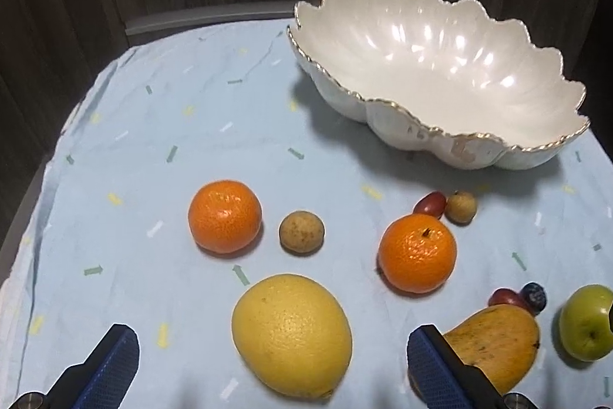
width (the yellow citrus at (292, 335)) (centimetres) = 6
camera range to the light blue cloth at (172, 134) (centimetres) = 29
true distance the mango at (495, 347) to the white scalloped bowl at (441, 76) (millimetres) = 295
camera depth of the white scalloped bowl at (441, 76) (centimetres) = 33
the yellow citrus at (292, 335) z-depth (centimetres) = 15
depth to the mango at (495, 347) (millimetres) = 148
